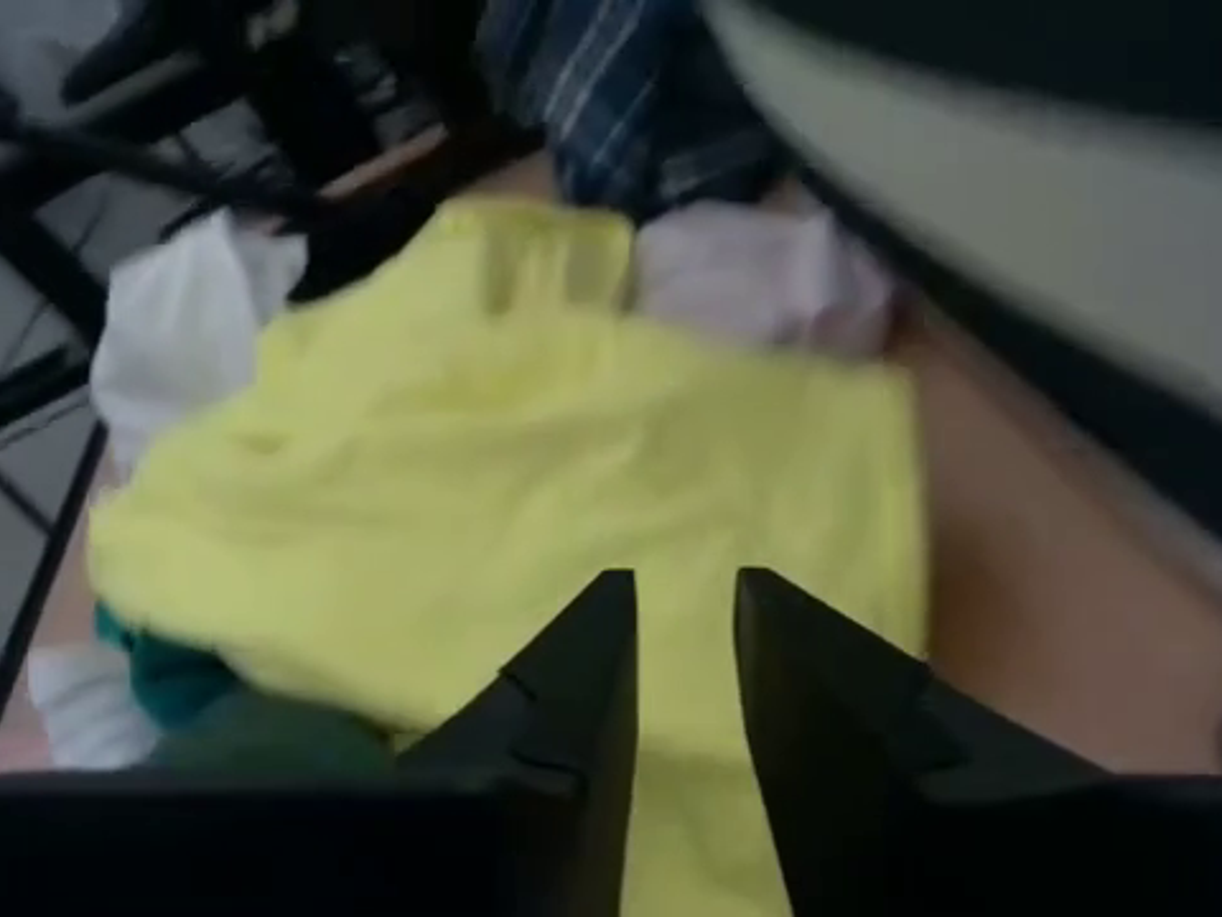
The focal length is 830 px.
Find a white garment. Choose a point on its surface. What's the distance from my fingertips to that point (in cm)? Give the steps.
Where the fingertips would meet: pixel (686, 604), depth ≈ 10.9 cm
White garment: pixel (754, 276), depth ≈ 38.5 cm
Ahead = object depth − fingertip depth = 38.5 − 10.9 = 27.6 cm
Right of the fingertips ≈ 5.9 cm
Down from the fingertips ≈ -10.6 cm
Distance = √(ahead² + right² + down²) = √(27.6² + 5.9² + (-10.6)²) = 30.1 cm
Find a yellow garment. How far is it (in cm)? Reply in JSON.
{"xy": [487, 441], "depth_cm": 29.9}
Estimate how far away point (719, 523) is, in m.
0.261
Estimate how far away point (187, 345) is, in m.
0.520
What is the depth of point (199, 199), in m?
0.657
